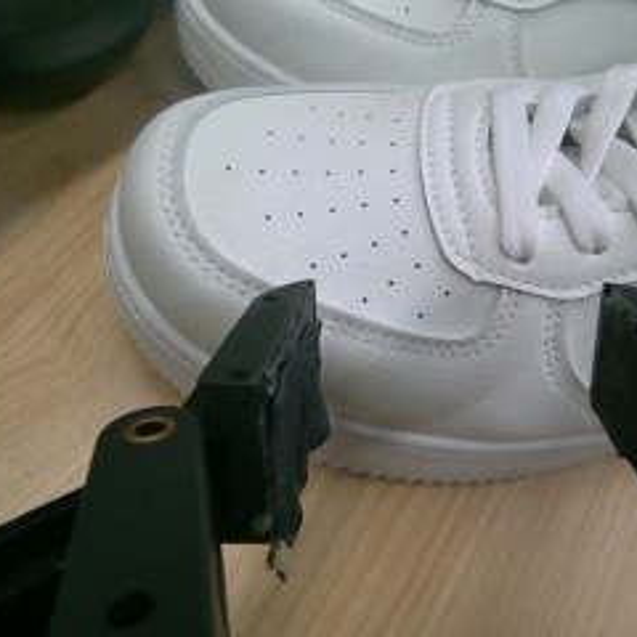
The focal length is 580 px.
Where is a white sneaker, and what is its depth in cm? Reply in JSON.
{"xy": [423, 197], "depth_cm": 12.9}
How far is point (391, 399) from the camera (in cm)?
13.1
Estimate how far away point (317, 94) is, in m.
0.146
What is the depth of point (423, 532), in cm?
16.0
